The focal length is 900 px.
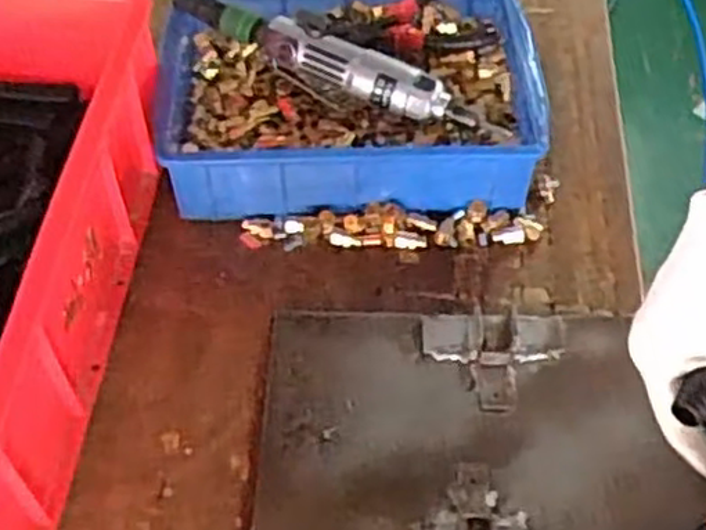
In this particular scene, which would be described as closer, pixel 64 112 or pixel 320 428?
pixel 320 428

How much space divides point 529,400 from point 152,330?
0.27m

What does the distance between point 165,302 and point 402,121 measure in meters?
0.23

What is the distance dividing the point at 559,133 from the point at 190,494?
41.7 centimetres

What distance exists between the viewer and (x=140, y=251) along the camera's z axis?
0.69 m

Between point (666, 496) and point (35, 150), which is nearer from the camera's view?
point (666, 496)

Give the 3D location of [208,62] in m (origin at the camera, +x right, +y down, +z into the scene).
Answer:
(-0.119, -0.168, 0.740)

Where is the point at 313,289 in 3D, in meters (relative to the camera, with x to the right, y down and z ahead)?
(-0.029, 0.018, 0.676)

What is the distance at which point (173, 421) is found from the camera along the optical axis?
62.0cm

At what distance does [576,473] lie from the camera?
1.920ft

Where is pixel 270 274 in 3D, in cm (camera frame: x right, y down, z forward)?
(-6.1, 0.6, 68.2)

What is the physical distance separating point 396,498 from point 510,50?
14.38 inches

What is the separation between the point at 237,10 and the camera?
2.327 ft

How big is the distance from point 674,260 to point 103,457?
0.38m

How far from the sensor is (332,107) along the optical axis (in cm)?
70.8

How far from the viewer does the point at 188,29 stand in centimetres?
73.2

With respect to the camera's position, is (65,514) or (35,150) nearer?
(65,514)

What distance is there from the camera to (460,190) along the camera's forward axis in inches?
27.04

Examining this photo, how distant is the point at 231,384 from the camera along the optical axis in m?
0.63

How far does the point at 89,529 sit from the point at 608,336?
363 millimetres

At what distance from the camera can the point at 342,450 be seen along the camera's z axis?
1.939ft
